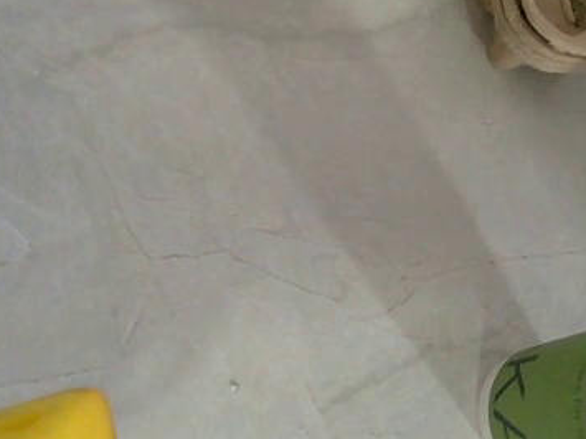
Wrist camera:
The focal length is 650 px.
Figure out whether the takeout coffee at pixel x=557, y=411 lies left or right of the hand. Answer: right
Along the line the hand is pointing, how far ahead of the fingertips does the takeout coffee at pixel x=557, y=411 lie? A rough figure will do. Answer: 5 in
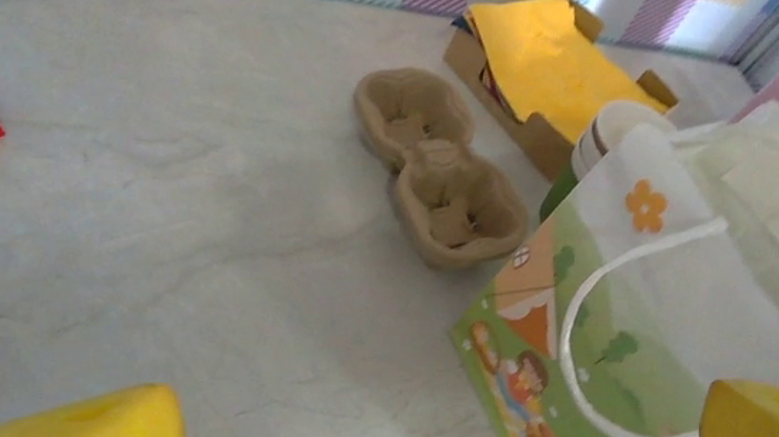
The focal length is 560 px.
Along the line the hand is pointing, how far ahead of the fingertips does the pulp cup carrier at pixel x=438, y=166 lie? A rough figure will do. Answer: 15 in
